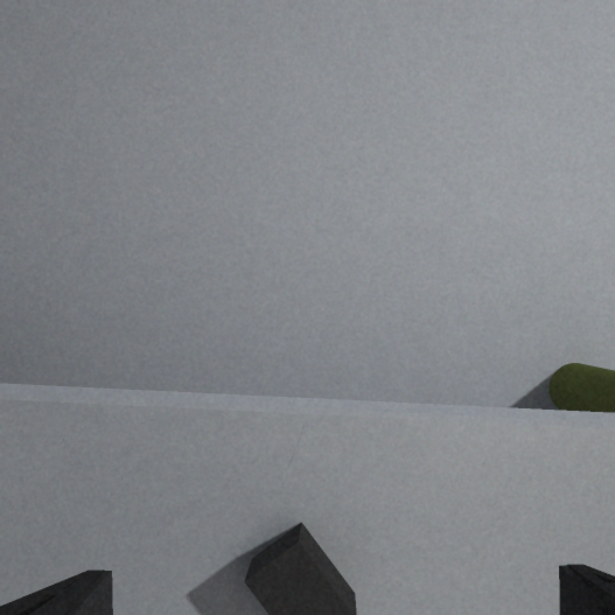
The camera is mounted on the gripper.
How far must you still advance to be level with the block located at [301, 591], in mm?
89 mm

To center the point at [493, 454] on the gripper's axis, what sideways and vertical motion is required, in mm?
right by 58 mm; up by 7 mm

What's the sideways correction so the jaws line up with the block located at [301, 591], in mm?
left by 11 mm

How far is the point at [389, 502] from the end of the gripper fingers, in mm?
111 mm

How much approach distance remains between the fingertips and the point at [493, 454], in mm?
108 mm

